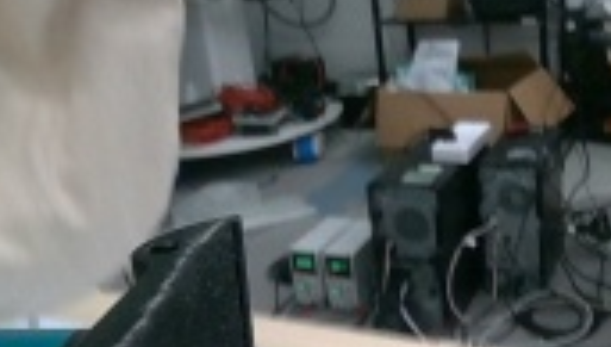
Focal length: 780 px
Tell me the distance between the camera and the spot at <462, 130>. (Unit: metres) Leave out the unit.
1.9
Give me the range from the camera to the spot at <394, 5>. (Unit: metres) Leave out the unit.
3.3
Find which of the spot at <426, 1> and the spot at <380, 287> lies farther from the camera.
spot at <426, 1>
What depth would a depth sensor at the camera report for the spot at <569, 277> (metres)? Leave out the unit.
1.9
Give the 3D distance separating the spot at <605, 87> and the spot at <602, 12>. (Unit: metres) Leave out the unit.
1.1
